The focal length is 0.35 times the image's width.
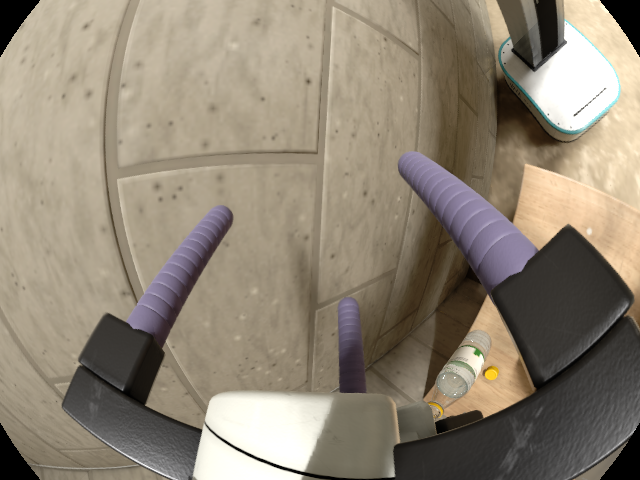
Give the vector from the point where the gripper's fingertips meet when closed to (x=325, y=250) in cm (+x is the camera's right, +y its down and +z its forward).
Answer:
(0.4, 1.9, 16.8)

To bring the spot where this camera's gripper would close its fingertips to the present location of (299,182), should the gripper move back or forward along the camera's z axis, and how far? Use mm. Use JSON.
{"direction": "forward", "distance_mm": 106}

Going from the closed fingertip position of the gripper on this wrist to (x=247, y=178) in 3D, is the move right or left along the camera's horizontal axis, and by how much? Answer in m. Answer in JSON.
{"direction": "left", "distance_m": 0.076}

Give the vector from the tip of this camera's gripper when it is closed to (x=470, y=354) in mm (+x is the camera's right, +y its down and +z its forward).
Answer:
(248, 196, 136)

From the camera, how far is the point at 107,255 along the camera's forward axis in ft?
0.456

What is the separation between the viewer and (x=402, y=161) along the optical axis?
0.330ft

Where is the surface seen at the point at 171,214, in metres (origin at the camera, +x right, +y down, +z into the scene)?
(-0.137, -0.023, 0.172)

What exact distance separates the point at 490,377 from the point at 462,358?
15.0 centimetres

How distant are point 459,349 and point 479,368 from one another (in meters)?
0.055

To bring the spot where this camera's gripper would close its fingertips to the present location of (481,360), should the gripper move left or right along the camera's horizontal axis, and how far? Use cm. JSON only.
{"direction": "right", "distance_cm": 27.2}

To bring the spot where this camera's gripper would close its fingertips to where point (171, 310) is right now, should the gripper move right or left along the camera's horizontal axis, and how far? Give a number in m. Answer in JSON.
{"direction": "left", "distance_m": 0.059}

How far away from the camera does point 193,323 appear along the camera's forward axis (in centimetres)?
21.9

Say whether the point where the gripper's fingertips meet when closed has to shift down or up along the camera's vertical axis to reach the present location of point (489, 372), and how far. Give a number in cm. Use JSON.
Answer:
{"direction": "down", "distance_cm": 27.5}

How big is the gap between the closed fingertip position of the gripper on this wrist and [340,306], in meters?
0.061

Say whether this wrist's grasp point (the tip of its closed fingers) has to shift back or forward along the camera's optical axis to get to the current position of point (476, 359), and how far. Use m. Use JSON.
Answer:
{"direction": "forward", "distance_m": 0.126}

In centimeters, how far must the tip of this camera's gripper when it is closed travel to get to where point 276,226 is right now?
12.0

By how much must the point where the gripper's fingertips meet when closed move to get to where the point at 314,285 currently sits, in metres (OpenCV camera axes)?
(-0.012, 0.071, 0.182)

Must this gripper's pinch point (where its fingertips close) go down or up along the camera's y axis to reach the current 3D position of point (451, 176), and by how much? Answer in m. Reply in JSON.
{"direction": "up", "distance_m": 0.019}

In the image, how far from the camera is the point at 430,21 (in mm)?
276
